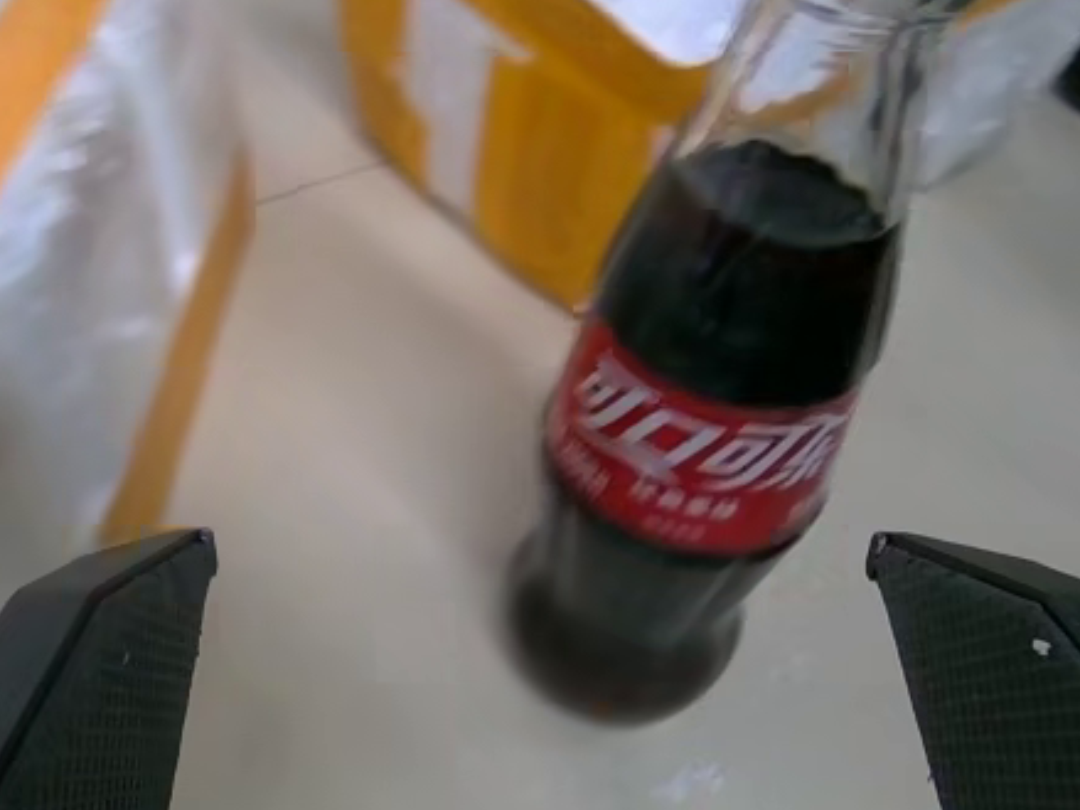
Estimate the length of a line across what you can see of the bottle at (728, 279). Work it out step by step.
Physical size ≈ 4.6 cm
Opposite edges: (618, 238), (881, 336)
Size in the image = √((881 − 618)² + (336 − 238)²) = 281 px
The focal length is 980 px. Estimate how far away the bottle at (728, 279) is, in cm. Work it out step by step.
Depth = focal length × physical size / size in the image = 980 × 4.6 / 281 = 16.0 cm
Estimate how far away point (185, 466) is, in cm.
28.2
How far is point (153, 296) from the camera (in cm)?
25.5
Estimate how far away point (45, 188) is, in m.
0.202
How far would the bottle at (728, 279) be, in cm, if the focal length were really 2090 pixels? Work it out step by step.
Depth = focal length × physical size / size in the image = 2090 × 4.6 / 281 = 34.2 cm
